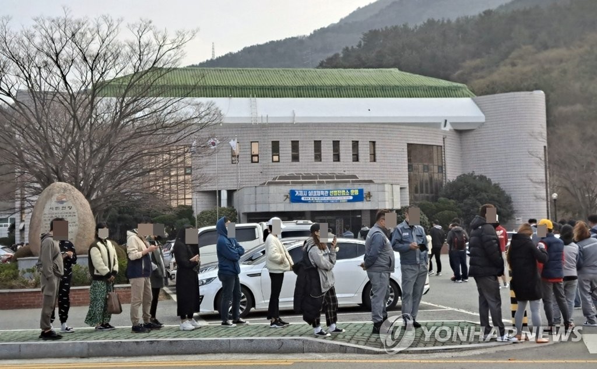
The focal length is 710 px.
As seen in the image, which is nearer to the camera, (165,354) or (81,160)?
(165,354)

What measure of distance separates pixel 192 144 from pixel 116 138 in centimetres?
620

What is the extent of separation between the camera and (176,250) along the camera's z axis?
36.8ft

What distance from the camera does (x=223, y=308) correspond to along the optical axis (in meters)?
11.8

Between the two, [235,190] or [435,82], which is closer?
[235,190]

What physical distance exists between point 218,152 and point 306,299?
46953 mm

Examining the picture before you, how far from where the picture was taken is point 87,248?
20.1 meters

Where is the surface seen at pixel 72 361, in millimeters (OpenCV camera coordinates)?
(-3043, 2384, 9602)

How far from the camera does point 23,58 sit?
1001 inches

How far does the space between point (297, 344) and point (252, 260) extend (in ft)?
17.0

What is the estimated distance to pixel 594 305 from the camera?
1264cm

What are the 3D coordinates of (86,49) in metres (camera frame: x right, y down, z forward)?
(-7.66, -4.90, 25.77)

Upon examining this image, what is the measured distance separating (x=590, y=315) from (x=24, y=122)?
2197cm

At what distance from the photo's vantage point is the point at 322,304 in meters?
10.6

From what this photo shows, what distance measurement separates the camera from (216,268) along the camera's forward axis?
48.3 ft

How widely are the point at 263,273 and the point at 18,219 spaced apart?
198 feet

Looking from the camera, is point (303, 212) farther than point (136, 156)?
Yes

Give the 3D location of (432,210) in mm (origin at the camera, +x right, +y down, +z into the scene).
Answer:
(10995, 2170, 58312)

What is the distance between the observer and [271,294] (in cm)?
1148

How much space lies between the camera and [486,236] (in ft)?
32.2

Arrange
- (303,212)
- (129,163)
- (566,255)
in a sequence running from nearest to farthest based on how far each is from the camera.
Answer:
(566,255)
(129,163)
(303,212)

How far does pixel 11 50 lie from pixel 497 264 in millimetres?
20985

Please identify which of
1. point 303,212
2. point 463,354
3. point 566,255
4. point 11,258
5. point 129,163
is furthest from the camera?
point 303,212
